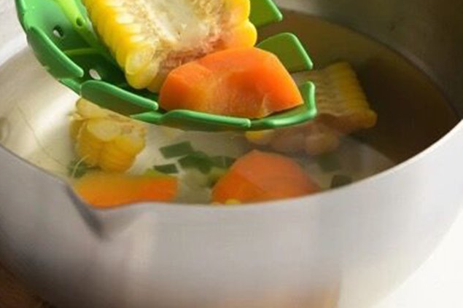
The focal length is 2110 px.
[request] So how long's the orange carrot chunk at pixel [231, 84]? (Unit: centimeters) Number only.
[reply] 4.3
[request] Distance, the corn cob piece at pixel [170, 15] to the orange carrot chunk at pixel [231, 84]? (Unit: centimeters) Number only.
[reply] 3.7
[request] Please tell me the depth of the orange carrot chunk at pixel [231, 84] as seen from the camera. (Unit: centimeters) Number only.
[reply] 68.2
